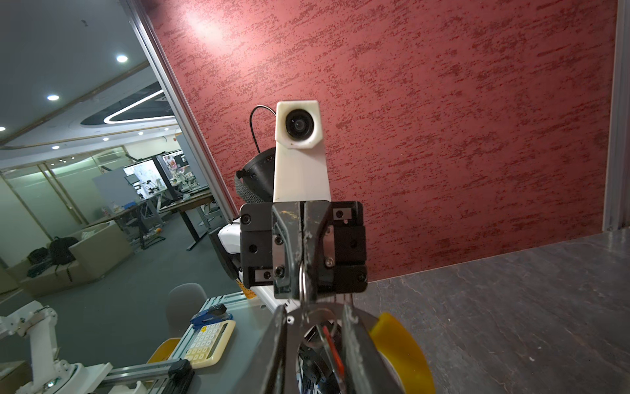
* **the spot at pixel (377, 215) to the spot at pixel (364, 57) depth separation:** 5.1 inches
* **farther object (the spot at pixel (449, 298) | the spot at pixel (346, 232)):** the spot at pixel (449, 298)
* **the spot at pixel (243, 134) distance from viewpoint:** 25.0 inches
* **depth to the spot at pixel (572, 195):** 23.1 inches
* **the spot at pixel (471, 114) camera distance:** 21.7 inches
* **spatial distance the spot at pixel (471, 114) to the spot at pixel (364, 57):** 11.7 inches
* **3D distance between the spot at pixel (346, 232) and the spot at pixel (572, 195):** 30.7 inches
